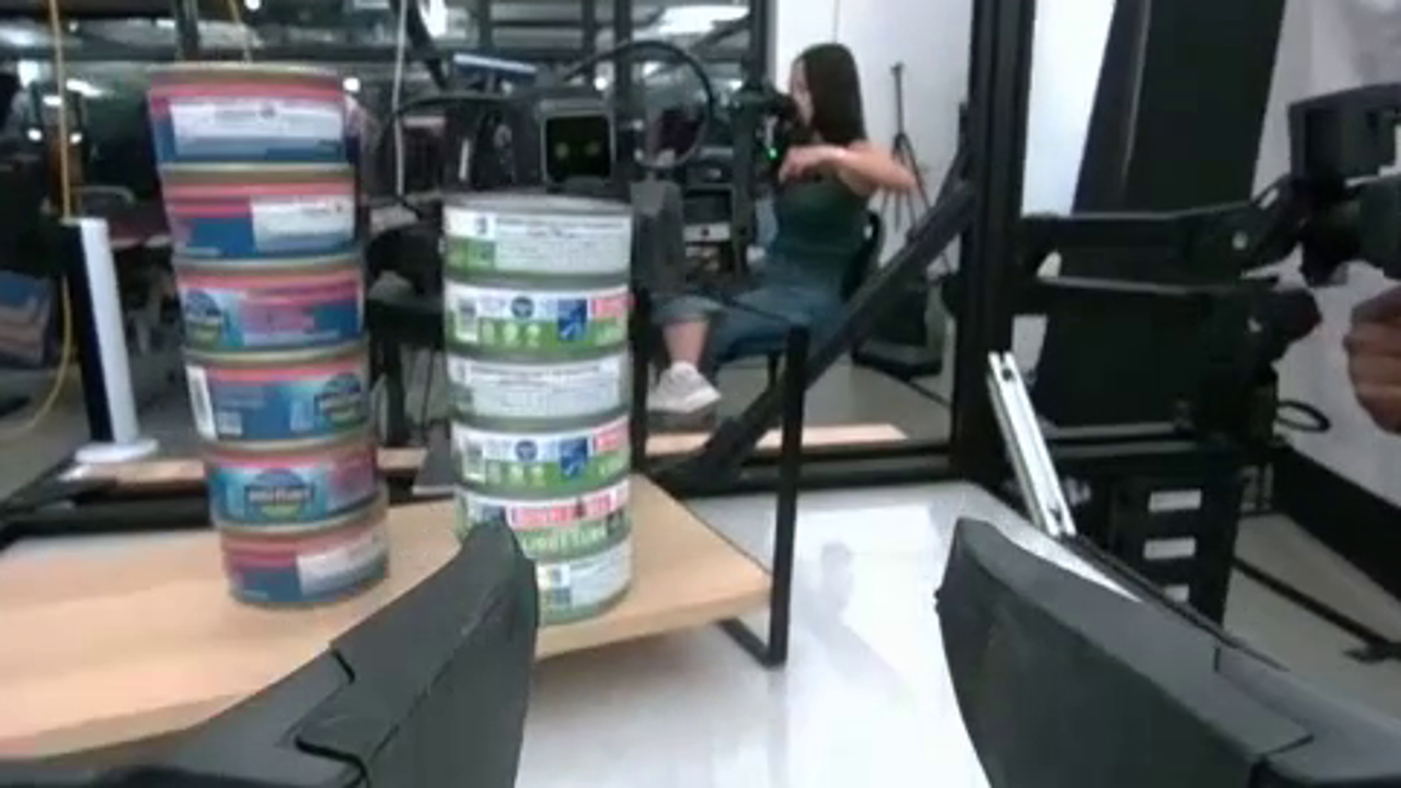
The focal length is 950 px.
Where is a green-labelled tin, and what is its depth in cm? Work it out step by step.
Position in the image: (518, 463)
Edges: (458, 459), (629, 453)
Size in pixels = √((629 − 458)² + (459 − 453)²) = 171 px
Physical size ≈ 7.9 cm
Depth = focal length × physical size / size in pixels = 950 × 7.9 / 171 = 43.9 cm
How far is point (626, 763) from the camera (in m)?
0.414
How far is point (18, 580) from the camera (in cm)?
48.5
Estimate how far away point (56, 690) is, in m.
0.383
